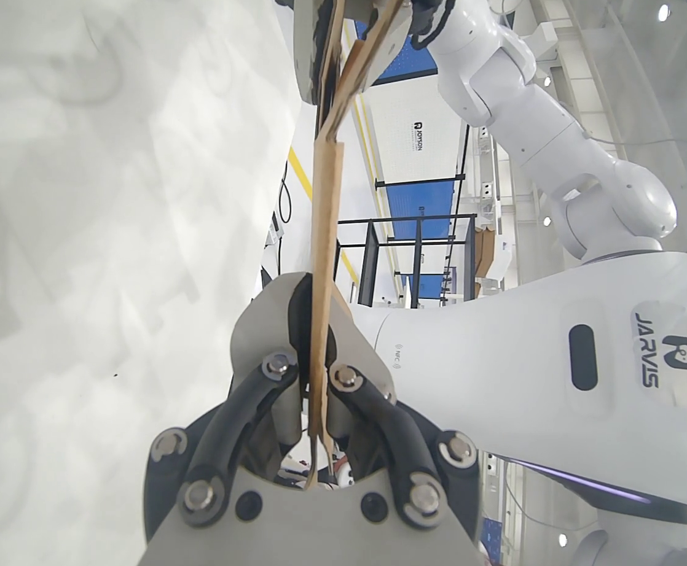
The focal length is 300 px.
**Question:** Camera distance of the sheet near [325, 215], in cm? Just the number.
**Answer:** 8.6

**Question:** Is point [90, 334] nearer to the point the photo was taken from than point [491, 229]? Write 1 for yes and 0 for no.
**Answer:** 1

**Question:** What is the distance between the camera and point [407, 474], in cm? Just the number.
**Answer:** 6.1

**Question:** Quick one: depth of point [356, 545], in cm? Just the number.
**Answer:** 5.0

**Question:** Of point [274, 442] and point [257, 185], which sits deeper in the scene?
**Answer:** point [257, 185]

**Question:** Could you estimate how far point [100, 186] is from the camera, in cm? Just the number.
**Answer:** 20.4

